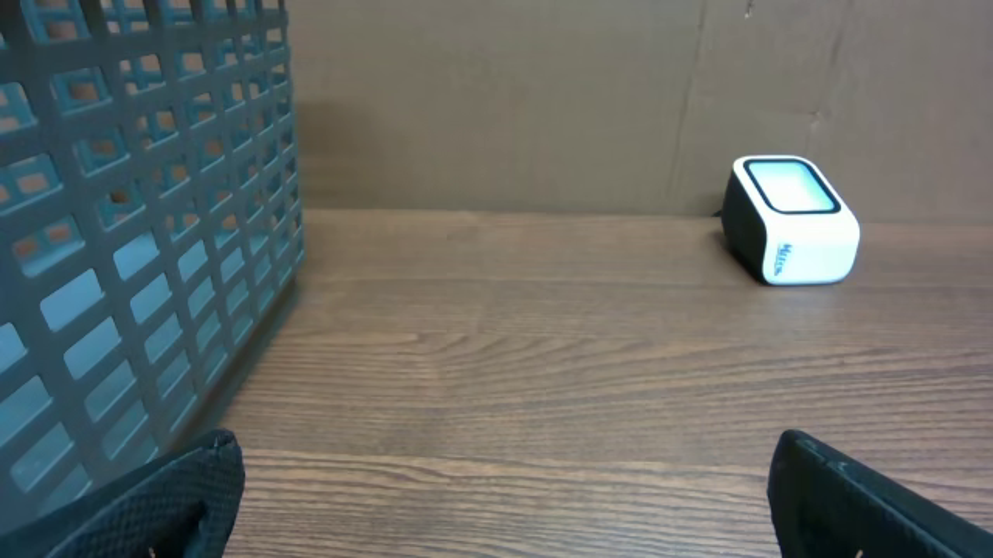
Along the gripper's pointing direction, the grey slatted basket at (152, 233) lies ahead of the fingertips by 142 millimetres.
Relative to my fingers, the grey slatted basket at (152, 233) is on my left.
